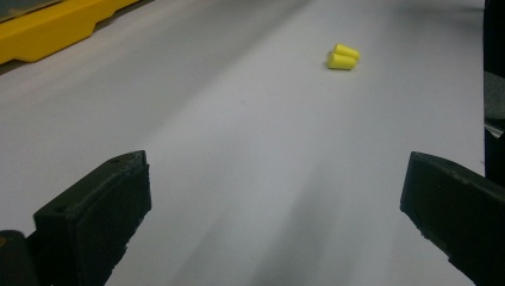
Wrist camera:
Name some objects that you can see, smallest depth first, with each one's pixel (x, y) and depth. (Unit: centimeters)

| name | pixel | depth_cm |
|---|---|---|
| yellow plastic case | [33, 36] | 18.0 |
| yellow foam earplug | [335, 61] | 22.1 |
| yellow foam earplug | [341, 49] | 22.7 |

